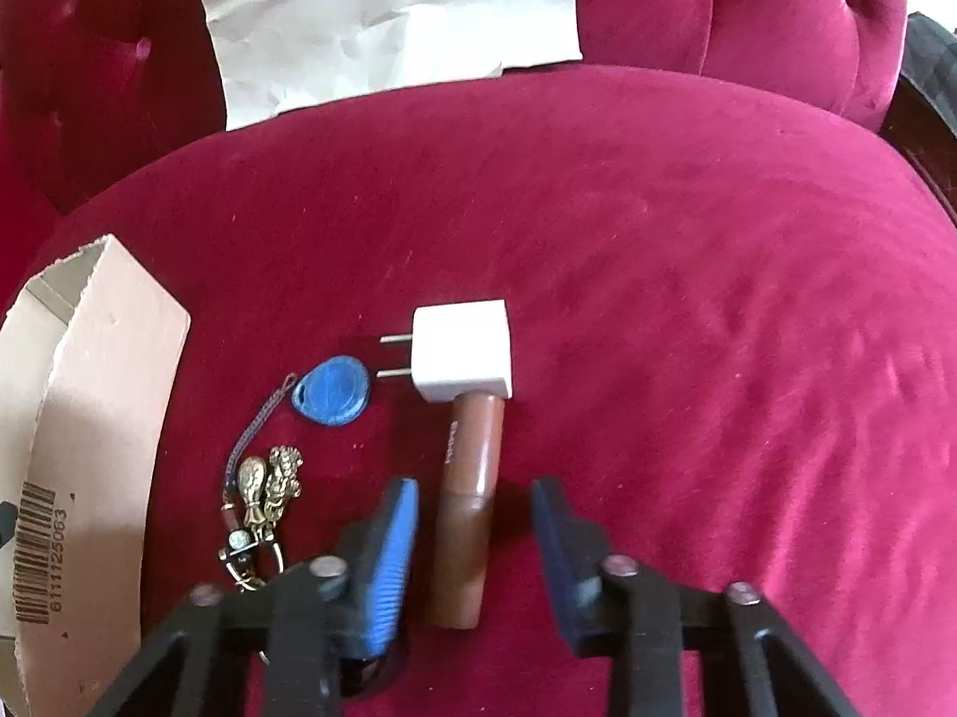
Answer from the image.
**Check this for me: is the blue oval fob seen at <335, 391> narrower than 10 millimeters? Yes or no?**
no

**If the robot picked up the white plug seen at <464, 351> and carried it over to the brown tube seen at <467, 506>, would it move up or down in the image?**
down

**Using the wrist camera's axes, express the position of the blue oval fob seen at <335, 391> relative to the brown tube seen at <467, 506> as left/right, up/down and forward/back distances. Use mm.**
50 millimeters to the left, 33 millimeters up, 31 millimeters forward

